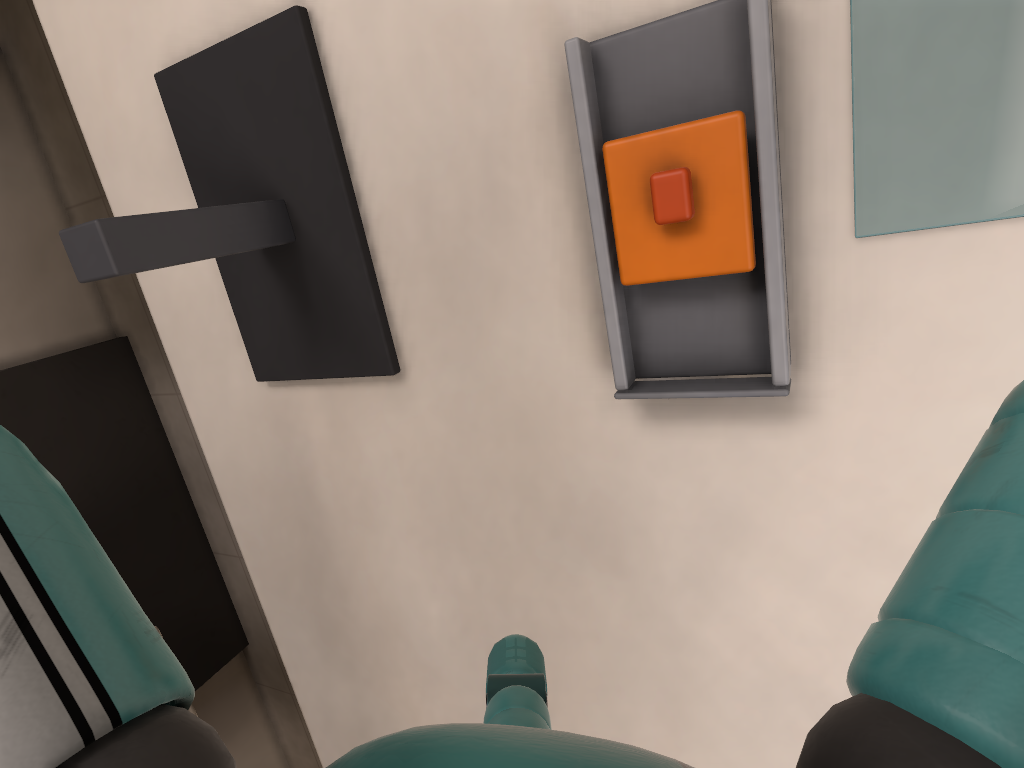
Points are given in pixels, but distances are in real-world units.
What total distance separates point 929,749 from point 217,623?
2449mm

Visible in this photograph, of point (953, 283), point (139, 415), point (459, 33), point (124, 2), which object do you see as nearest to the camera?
point (953, 283)

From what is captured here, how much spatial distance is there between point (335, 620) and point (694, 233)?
20.00 inches

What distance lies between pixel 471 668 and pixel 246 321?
0.354 m

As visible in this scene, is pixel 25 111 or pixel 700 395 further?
pixel 25 111

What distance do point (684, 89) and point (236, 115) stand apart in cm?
30.4

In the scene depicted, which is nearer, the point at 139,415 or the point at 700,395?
the point at 700,395

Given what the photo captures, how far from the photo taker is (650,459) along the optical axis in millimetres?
367

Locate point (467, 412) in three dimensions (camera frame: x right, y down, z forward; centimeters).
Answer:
(-3.2, 2.0, 41.9)

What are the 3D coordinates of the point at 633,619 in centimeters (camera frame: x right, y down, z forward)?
(8.7, 16.8, 41.7)

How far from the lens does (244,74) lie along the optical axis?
0.390 meters

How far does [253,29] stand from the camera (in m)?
0.375

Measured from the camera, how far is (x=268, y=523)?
0.579m

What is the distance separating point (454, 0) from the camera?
322mm

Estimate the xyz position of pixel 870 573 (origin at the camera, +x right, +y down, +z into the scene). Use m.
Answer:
(0.202, 0.107, 0.330)

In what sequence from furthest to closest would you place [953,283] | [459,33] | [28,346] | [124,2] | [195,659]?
[195,659] → [28,346] → [124,2] → [459,33] → [953,283]

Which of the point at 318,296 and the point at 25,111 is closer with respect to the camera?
the point at 318,296

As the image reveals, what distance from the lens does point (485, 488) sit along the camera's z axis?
0.436 metres

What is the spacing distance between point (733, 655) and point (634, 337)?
0.228 meters

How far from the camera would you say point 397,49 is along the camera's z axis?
13.66 inches

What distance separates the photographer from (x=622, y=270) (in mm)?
304

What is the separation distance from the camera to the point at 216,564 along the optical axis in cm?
208.6

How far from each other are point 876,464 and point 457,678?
15.66 inches
